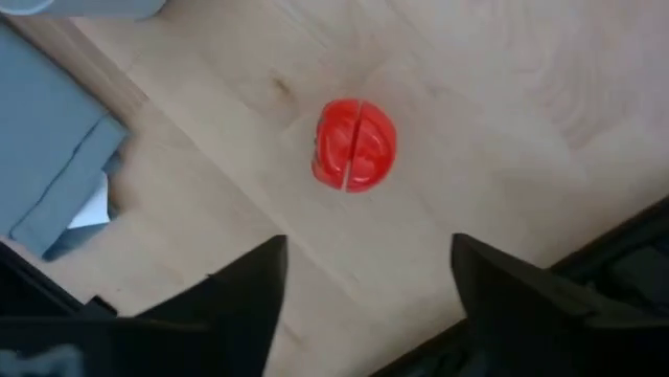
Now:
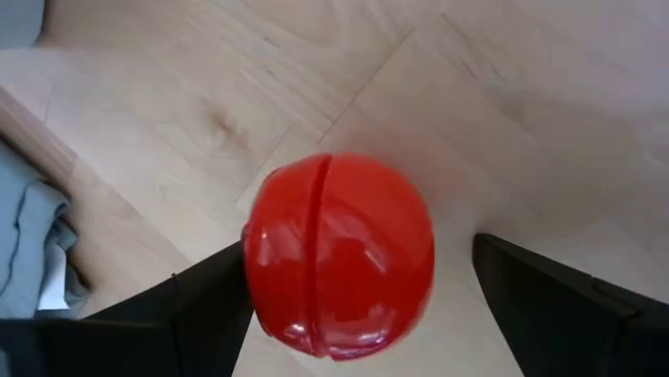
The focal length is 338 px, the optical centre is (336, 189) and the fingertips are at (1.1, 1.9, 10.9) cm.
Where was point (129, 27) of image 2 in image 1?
[229, 19]
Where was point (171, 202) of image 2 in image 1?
[226, 135]
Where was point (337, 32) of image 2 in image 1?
[358, 44]
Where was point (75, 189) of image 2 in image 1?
[136, 124]
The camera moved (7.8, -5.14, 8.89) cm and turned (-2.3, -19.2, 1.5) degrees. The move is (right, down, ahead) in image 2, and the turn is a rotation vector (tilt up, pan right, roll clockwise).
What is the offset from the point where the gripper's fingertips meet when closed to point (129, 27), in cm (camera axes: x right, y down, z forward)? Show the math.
In image 1: (229, 19)
Lens distortion: small
Without the rotation = (229, 19) rotated by (2.3, 19.2, -1.5) degrees = (340, 12)
Shift in x = 340 − 129 = 211 px
Pixels from centre = 340 − 336 = 4 px
Depth = (focal length × move right − pixels from centre × move ahead) ÷ shift = (338 × 7.8 − 4 × 8.89) ÷ 211 = (2636.4 − 35.56) ÷ 211 = 2600.84 ÷ 211 = 12.3 cm
Right of the camera = (x − centre x) × depth ÷ focal length = (129 − 336) × 12.3 ÷ 338 = -7.5 cm
Down from the camera = (y − centre y) × depth ÷ focal length = (27 − 189) × 12.3 ÷ 338 = -5.9 cm
From the fingertips = (right, down, depth) − fingertips = (-7.5, -5.9, 12.3) − (1.1, 1.9, 10.9) = (-8.6, -7.8, 1.4) cm
Between the fingers? no
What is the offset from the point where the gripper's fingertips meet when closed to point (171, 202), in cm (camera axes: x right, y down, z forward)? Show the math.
In image 1: (226, 135)
Lens distortion: small
Without the rotation = (226, 135) rotated by (2.3, 19.2, -1.5) degrees = (341, 125)
Shift in x = 341 − 171 = 170 px
Pixels from centre = 341 − 336 = 5 px
Depth = (focal length × move right − pixels from centre × move ahead) ÷ shift = (338 × 7.8 − 5 × 8.89) ÷ 170 = (2636.4 − 44.45) ÷ 170 = 2591.95 ÷ 170 = 15.2 cm
Right of the camera = (x − centre x) × depth ÷ focal length = (171 − 336) × 15.2 ÷ 338 = -7.4 cm
Down from the camera = (y − centre y) × depth ÷ focal length = (202 − 189) × 15.2 ÷ 338 = 0.6 cm
From the fingertips = (right, down, depth) − fingertips = (-7.4, 0.6, 15.2) − (1.1, 1.9, 10.9) = (-8.5, -1.3, 4.3) cm
Between the fingers? no
